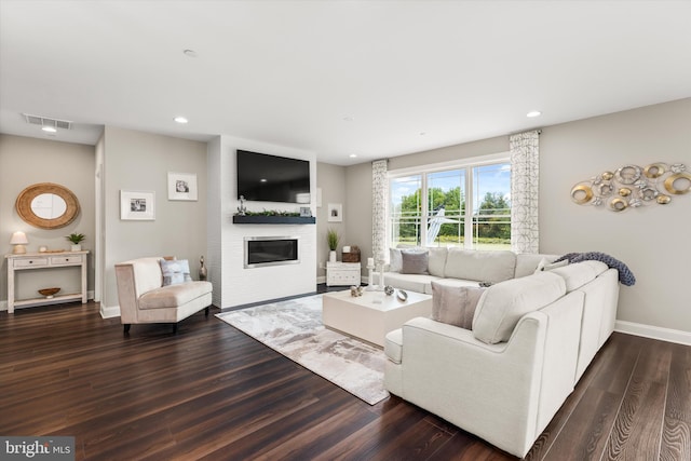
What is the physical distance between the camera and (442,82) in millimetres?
3080

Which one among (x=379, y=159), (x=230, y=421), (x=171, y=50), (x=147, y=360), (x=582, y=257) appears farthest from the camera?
(x=379, y=159)

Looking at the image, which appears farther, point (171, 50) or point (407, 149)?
point (407, 149)

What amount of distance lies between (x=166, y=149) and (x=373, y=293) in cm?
391

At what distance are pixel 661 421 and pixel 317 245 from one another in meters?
5.72

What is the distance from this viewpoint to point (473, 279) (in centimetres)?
469

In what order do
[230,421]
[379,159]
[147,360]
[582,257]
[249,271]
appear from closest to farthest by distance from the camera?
[230,421] → [147,360] → [582,257] → [249,271] → [379,159]

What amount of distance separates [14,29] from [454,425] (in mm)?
4098

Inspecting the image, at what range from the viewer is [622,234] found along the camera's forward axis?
3869 millimetres

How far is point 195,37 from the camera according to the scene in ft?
7.66

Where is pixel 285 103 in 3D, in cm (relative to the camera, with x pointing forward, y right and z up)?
(361, -70, 148)

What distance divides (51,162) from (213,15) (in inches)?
196

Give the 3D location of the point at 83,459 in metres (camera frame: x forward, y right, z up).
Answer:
(1.74, -1.46, -1.28)

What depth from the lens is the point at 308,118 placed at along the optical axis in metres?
4.12

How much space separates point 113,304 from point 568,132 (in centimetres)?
684

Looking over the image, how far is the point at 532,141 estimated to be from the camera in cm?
449

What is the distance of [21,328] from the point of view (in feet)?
12.8

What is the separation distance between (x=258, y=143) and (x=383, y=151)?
7.65 feet

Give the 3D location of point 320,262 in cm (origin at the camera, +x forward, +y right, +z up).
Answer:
(707, -58, -74)

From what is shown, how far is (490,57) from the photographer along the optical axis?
2619mm

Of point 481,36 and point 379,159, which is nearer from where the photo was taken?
point 481,36

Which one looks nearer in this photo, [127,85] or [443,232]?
[127,85]

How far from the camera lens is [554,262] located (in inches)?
153
